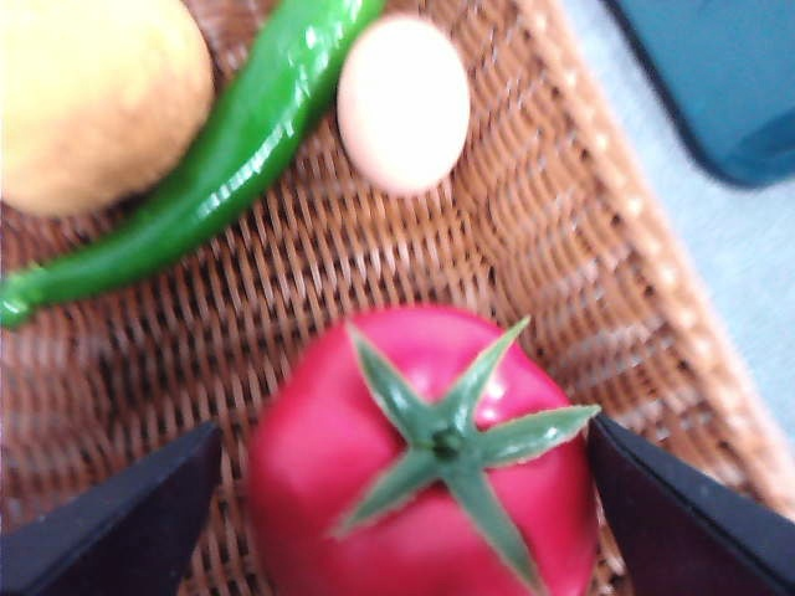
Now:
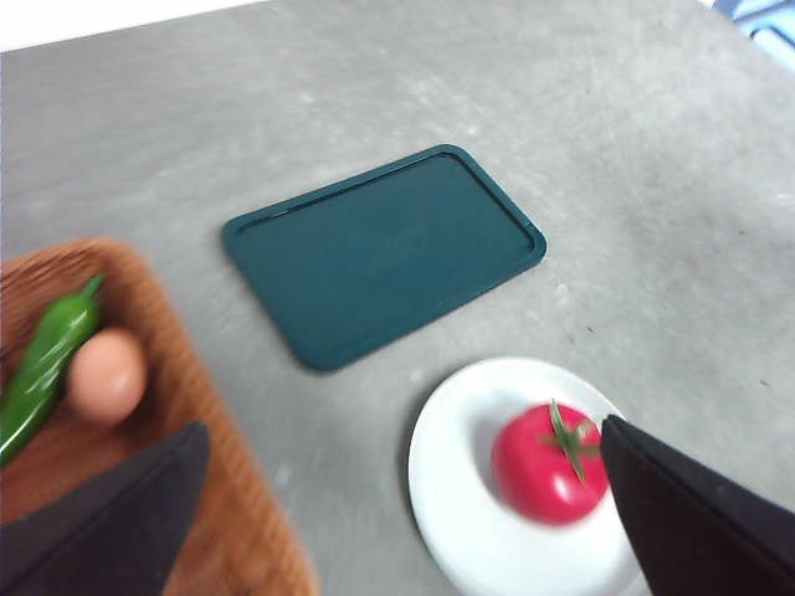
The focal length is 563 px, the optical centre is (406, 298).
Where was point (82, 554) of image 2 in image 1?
on the gripper
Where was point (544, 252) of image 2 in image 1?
out of view
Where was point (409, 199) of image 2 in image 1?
out of view
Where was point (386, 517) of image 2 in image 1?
out of view
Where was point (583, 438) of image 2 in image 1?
out of view
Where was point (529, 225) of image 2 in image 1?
out of view
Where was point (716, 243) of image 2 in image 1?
out of view
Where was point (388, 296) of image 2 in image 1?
out of view
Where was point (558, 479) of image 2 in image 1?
out of view
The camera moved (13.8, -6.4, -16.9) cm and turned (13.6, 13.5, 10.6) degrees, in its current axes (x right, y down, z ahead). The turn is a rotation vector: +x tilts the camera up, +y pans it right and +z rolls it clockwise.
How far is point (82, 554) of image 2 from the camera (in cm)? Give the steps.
Same point in image 1: it moves with the camera, so can't triangulate
Depth ≈ 8.3 cm
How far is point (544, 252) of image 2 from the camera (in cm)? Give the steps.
Same point in image 1: out of view, so can't triangulate
Depth ≈ 53.7 cm
